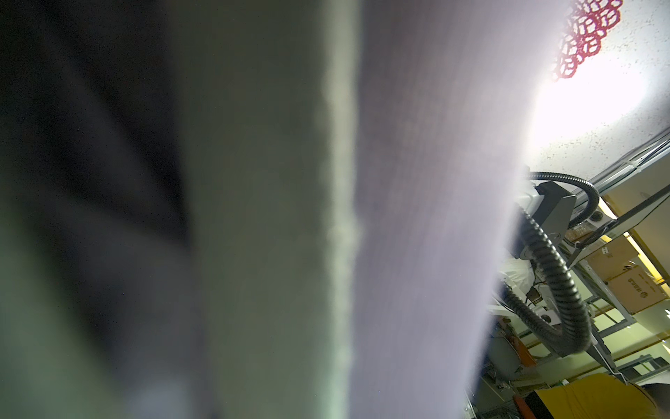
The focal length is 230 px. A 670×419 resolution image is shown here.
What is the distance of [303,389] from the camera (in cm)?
6.2

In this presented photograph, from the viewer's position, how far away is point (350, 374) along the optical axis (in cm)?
6.3

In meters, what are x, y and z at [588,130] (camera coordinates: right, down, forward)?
(0.699, -0.185, 0.606)

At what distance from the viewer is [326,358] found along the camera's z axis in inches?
2.41

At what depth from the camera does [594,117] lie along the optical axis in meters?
0.594

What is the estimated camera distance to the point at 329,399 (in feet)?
0.205

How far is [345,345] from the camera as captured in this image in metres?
0.061

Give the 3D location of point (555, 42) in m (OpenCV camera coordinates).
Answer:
(0.047, -0.031, 0.047)

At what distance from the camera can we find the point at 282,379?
61 millimetres

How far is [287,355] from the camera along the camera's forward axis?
60mm

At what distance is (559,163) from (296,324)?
0.896 metres

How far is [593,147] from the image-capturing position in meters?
0.621

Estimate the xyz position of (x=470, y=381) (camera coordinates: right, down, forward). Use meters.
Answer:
(0.044, 0.047, 0.067)
